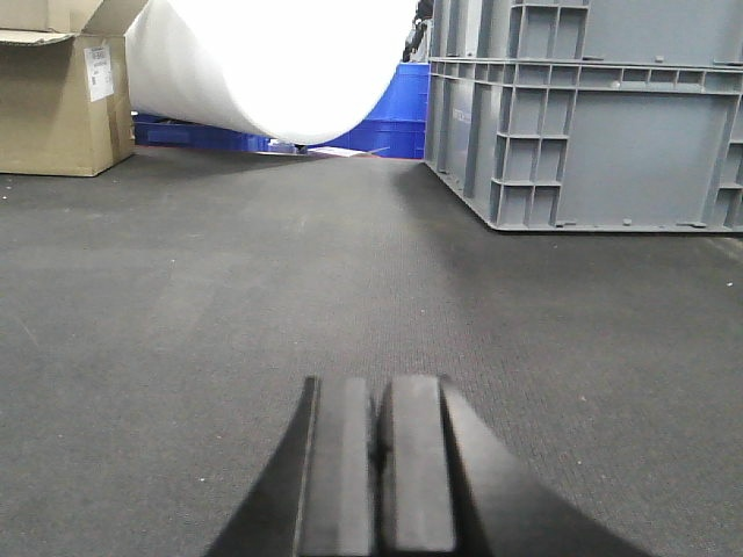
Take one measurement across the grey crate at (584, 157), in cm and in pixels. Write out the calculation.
Actual size: about 23.4 cm
Edges: (583, 229), (587, 65)
Size in pixels = sqrt((587 - 583)^2 + (229 - 65)^2) = 164 px
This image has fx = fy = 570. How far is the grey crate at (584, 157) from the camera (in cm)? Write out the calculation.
Depth = focal length * actual size / size in pixels = 570 * 23.4 / 164 = 81.3 cm
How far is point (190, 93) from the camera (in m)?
1.253
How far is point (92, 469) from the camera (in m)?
0.344
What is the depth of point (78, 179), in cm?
104.9
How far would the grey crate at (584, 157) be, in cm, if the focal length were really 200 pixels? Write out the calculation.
Depth = focal length * actual size / size in pixels = 200 * 23.4 / 164 = 28.5 cm
